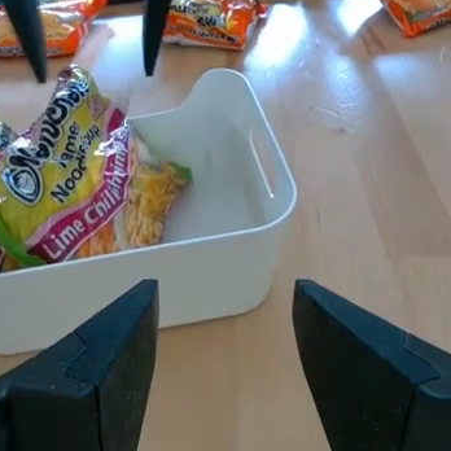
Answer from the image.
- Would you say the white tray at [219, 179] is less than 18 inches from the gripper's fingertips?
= Yes.
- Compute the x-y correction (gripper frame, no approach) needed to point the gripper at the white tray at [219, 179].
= 0.6 inches right; 0.9 inches down.
